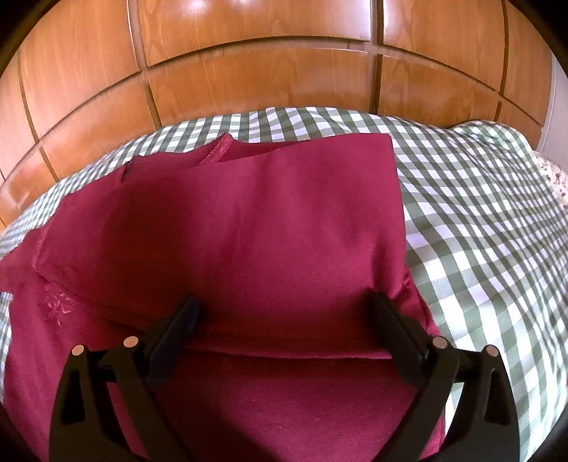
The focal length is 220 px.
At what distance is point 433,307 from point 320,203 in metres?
0.095

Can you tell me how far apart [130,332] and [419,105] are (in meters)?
0.527

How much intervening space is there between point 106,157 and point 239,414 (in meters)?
0.458

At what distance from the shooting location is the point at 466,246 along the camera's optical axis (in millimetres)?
123

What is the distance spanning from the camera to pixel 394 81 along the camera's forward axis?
281 millimetres

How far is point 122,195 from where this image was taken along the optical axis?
0.532 feet

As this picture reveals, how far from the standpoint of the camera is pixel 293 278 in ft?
0.376

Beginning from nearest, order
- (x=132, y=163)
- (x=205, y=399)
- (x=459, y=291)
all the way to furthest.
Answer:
(x=205, y=399)
(x=459, y=291)
(x=132, y=163)

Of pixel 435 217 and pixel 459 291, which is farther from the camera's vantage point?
pixel 435 217

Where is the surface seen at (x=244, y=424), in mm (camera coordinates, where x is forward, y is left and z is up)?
(75, 18, -86)

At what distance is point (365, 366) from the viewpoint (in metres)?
0.087

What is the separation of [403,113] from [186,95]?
15.79 inches

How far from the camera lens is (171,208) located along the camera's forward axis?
0.143 meters

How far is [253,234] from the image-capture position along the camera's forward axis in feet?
0.424

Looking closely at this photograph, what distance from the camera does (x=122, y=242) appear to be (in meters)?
0.139

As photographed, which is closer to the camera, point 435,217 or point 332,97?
point 435,217

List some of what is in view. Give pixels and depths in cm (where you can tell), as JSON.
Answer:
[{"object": "red garment", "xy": [248, 231], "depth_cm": 13.0}, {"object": "checked bedcover", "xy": [479, 213]}]

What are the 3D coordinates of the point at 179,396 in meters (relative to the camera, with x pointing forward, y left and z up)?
(0.082, 0.052, -0.079)
